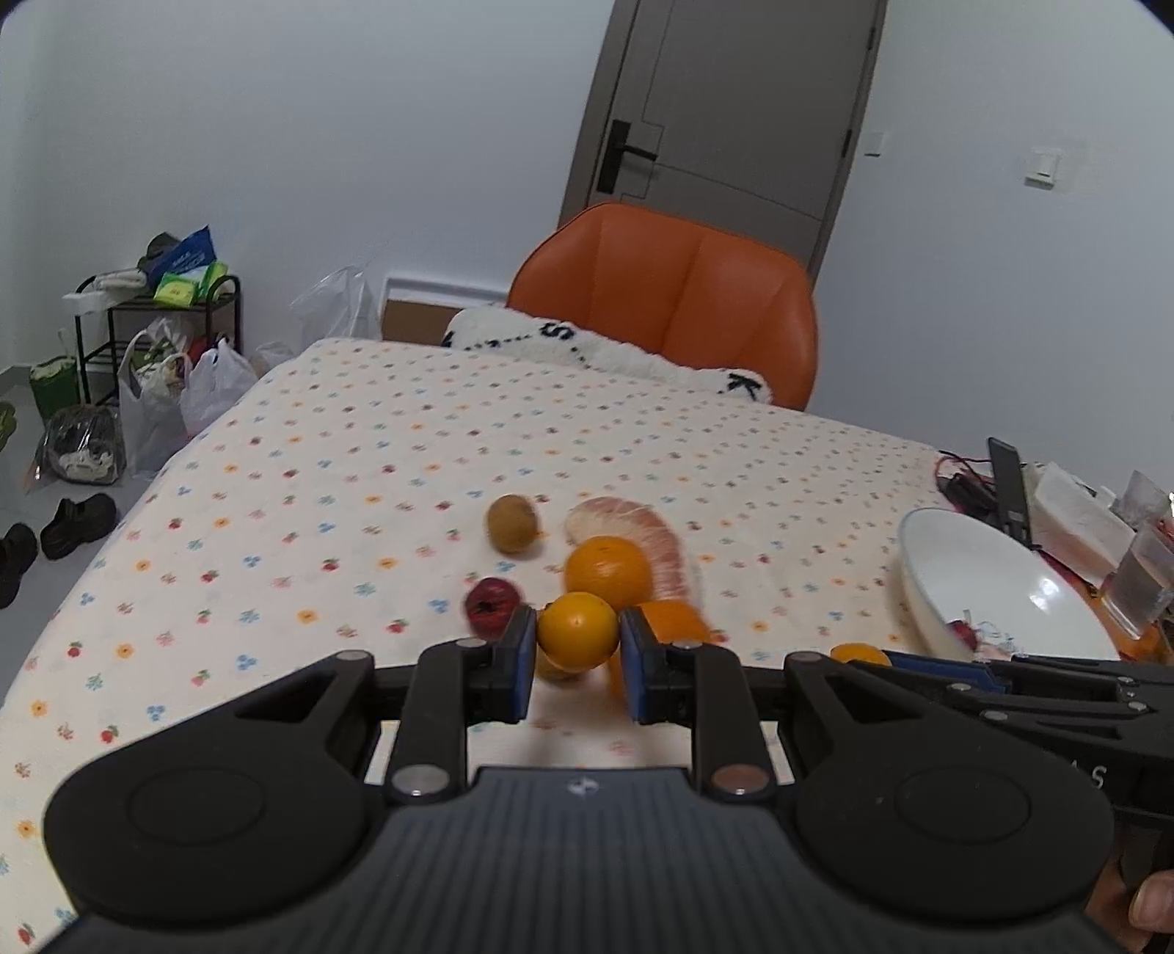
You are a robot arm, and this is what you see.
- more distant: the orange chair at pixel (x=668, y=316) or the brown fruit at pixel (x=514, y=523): the orange chair
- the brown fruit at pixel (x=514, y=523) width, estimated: 25 millimeters
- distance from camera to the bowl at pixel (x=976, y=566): 319 millimeters
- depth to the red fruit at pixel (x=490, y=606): 202 millimeters
